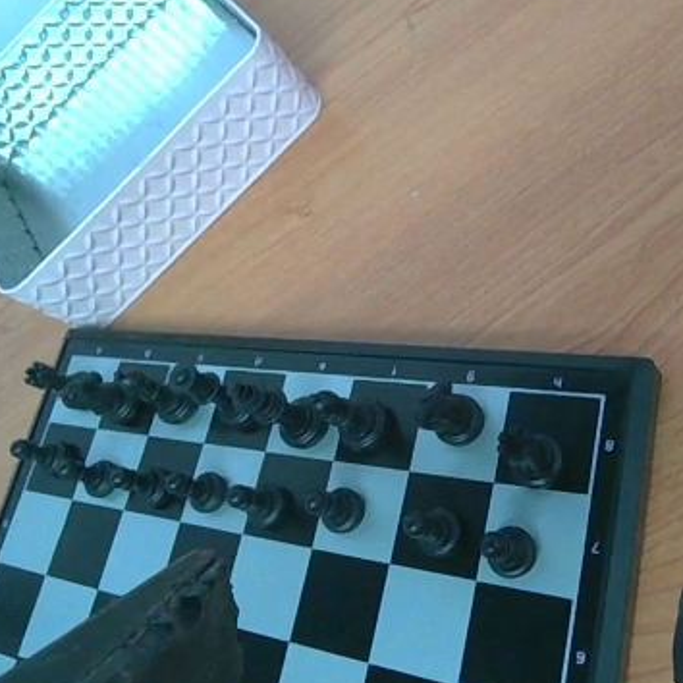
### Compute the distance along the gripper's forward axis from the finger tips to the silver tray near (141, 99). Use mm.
380 millimetres.

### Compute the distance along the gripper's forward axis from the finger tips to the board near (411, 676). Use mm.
89 millimetres.

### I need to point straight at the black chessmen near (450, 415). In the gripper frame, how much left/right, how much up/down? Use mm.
Left: 4 millimetres and down: 63 millimetres.

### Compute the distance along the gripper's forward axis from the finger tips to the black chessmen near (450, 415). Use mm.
135 millimetres.

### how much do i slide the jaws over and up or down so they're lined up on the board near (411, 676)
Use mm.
Left: 15 millimetres and down: 129 millimetres.

